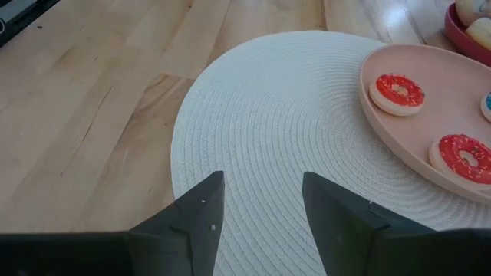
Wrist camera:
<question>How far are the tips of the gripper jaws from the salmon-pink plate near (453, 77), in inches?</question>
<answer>11.7 inches</answer>
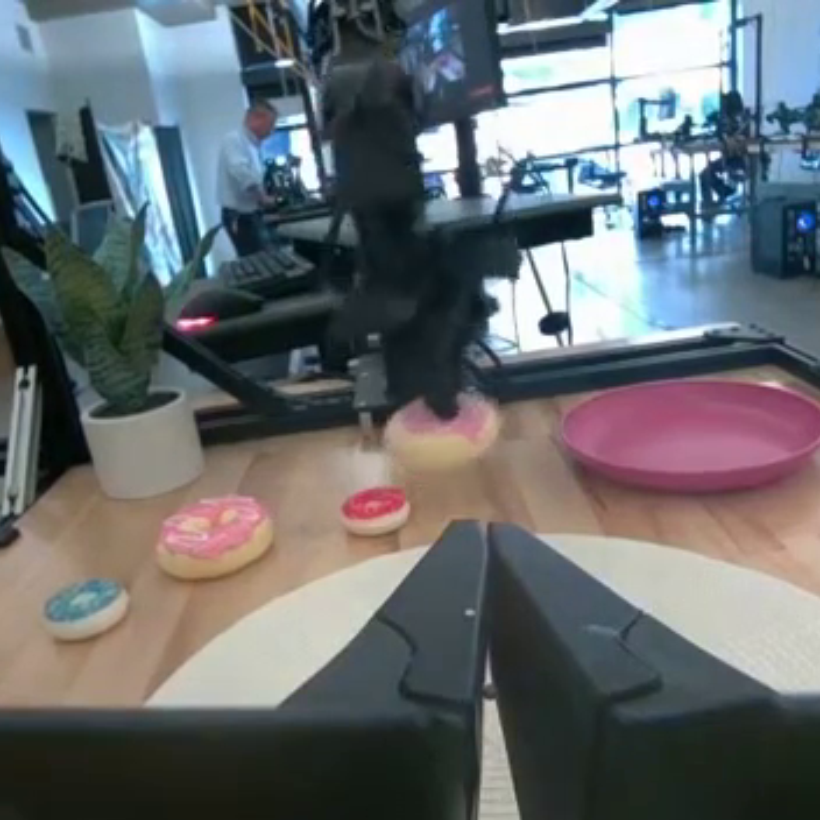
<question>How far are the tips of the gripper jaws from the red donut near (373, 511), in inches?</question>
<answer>17.1 inches</answer>
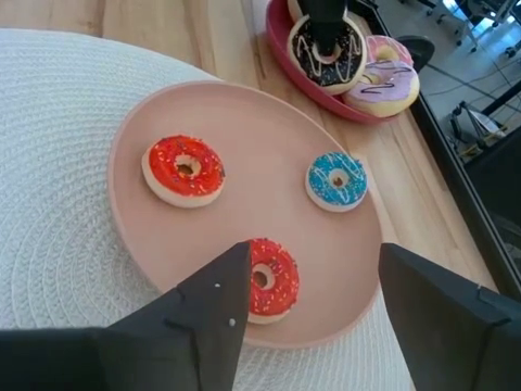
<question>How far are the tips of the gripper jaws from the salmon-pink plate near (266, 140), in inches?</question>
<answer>7.4 inches</answer>
